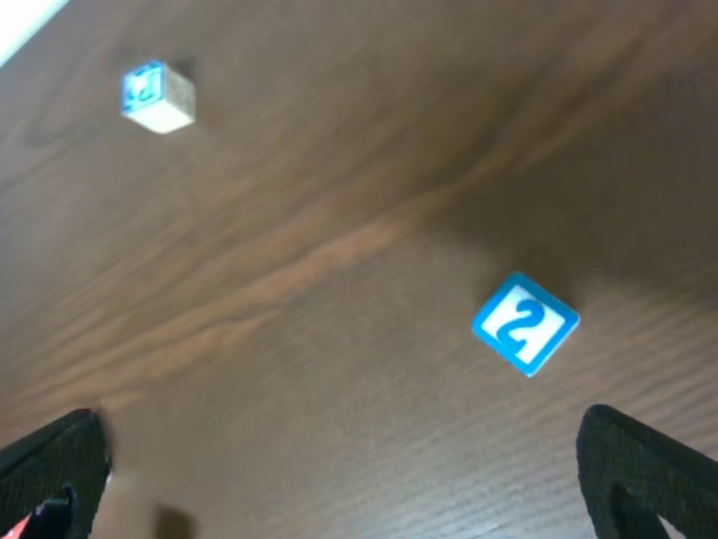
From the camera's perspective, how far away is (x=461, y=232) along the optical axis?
0.765 ft

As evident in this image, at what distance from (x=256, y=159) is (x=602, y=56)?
18.6cm

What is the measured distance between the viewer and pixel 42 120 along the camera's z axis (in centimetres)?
38.1

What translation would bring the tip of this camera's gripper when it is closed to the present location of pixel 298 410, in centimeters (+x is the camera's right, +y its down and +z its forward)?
(-2.7, 3.9, 15.5)

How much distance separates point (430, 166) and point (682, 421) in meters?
0.15

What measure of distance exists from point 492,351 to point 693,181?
105mm

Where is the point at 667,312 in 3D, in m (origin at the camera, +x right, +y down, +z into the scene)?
(0.122, 0.017, 0.196)

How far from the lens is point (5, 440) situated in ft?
1.09

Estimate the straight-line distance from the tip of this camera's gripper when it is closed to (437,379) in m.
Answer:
0.14

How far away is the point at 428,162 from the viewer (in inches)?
9.67

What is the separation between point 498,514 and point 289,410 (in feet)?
0.36

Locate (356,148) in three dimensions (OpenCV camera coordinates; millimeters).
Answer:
(-1, -65, 263)

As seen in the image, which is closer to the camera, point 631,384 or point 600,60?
point 631,384

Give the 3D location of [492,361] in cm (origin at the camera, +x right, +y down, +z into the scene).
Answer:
(5.9, 4.1, 21.8)

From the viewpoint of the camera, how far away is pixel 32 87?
396 millimetres

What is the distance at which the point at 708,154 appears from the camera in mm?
200

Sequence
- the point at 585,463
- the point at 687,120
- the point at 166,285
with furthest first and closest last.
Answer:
the point at 166,285
the point at 687,120
the point at 585,463

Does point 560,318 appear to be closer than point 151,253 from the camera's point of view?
Yes

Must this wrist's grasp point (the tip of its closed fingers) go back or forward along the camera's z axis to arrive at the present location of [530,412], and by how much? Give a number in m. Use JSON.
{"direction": "forward", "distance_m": 0.114}

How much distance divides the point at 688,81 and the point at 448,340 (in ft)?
0.49

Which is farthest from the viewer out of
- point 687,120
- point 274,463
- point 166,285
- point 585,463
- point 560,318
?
point 166,285

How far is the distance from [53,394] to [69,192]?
0.15 meters

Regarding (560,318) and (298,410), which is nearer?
(560,318)

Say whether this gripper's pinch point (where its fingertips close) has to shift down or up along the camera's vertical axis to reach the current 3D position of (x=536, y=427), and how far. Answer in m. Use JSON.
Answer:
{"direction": "down", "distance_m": 0.032}

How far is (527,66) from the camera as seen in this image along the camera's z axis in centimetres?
23.5

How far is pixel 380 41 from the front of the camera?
26.9cm

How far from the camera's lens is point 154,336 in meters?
0.29
